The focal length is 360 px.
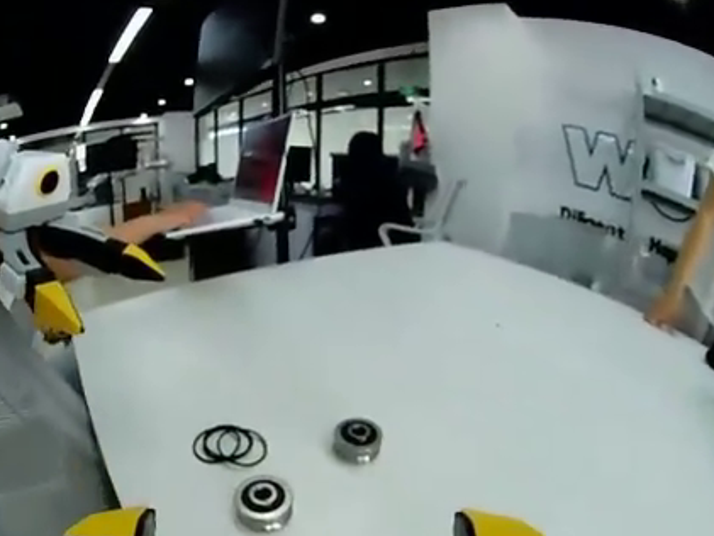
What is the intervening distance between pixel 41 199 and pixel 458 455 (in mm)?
430

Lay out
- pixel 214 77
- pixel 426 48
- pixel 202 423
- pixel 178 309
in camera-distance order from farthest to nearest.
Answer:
pixel 426 48 > pixel 214 77 > pixel 178 309 > pixel 202 423

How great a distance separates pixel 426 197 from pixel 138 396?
8.717 ft

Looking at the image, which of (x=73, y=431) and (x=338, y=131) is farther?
(x=338, y=131)

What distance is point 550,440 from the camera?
31.1 centimetres

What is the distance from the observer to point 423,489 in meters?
0.24

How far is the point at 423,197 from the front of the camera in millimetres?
2759

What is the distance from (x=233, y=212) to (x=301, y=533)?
2.575 ft

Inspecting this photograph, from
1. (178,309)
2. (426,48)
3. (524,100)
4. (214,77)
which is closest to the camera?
(178,309)

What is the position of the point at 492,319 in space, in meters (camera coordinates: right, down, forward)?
(0.247, 0.084, 0.614)

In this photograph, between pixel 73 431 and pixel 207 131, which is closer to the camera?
pixel 73 431

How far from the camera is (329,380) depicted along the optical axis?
38.5cm

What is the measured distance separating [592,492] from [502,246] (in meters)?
2.37

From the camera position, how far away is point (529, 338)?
0.55 metres

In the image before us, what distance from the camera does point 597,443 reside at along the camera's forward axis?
304 mm

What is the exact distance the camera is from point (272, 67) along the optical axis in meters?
0.55

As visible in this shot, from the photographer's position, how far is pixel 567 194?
6.993ft

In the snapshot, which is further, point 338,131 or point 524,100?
point 338,131

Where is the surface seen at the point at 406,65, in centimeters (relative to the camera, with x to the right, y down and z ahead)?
(58.2, -217.3, 338.4)

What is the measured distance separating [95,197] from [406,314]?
3772mm

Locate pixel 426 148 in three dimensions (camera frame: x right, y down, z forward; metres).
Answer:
(0.556, -0.944, 2.684)

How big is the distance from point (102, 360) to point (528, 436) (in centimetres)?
51.5

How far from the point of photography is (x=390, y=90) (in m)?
3.60
